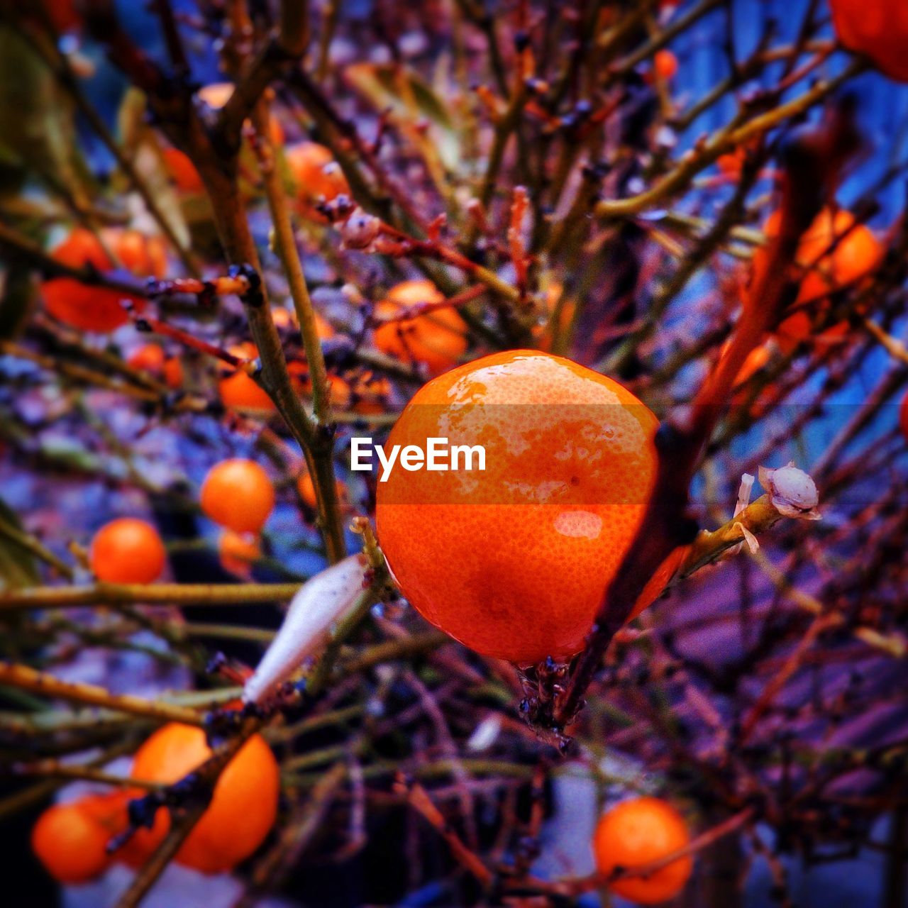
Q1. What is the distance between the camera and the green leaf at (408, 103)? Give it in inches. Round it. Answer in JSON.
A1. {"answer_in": 14}

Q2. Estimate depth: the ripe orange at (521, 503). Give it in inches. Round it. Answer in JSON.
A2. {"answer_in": 6}

